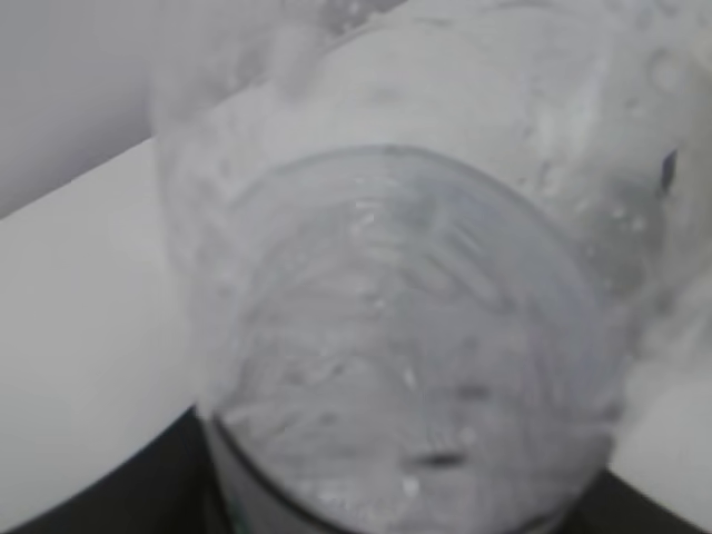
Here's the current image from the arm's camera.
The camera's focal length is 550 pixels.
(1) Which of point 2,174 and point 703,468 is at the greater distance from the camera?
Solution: point 2,174
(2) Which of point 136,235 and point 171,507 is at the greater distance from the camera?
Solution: point 136,235
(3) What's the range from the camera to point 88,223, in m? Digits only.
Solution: 0.369
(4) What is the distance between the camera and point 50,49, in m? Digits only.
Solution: 0.372
